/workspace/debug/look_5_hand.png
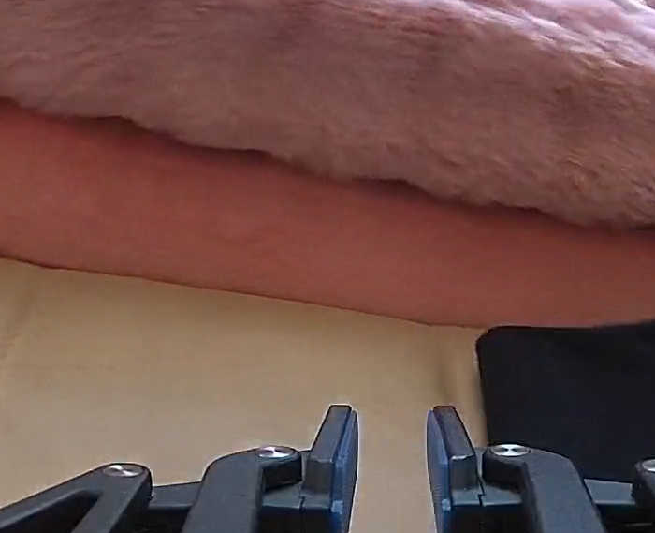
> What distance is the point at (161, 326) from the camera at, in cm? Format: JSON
{"estimate_cm": 30.3}
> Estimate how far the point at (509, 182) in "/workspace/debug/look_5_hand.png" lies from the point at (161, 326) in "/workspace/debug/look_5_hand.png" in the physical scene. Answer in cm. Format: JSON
{"estimate_cm": 19.3}
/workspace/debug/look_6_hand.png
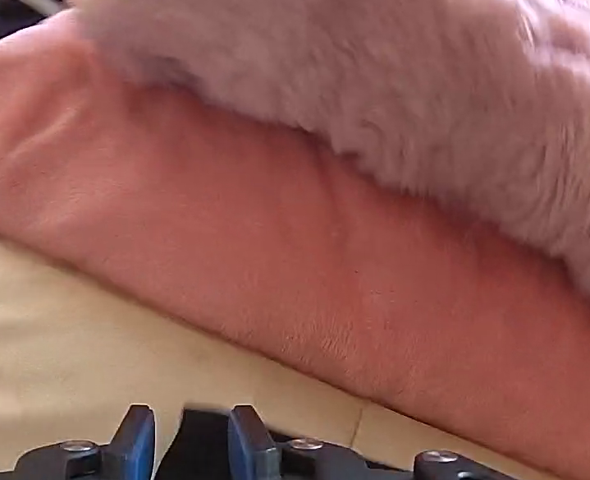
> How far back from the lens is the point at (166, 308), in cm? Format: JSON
{"estimate_cm": 26.1}
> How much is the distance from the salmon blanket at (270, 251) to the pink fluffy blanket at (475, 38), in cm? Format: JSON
{"estimate_cm": 13.2}
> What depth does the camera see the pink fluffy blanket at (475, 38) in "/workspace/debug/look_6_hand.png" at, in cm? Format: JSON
{"estimate_cm": 24.9}
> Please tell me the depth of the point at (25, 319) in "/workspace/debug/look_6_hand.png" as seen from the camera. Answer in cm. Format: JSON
{"estimate_cm": 23.3}
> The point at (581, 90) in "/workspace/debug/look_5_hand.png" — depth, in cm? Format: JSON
{"estimate_cm": 35.4}
